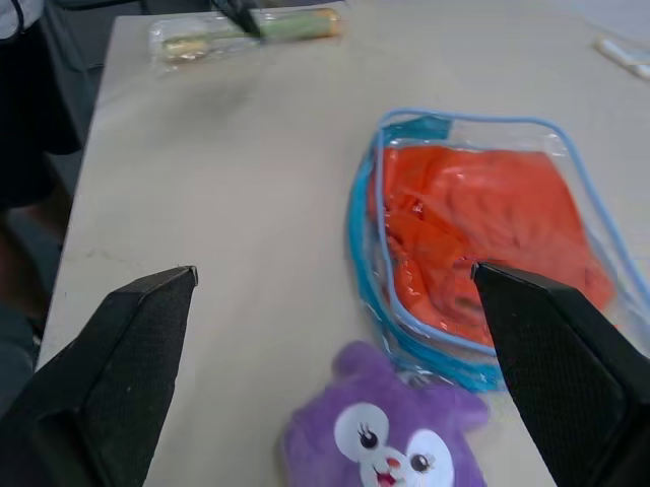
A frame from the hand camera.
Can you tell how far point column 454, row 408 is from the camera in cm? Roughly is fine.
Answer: around 19 cm
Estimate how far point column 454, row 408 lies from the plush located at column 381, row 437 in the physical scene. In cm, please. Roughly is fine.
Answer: around 4 cm
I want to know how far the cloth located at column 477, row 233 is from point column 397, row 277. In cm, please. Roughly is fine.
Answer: around 8 cm
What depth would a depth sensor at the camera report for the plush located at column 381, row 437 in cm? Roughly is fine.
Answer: around 17 cm
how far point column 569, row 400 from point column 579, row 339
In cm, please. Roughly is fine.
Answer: around 1 cm
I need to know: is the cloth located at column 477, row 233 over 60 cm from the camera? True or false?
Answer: false
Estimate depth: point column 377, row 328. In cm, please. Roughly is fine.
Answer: around 25 cm
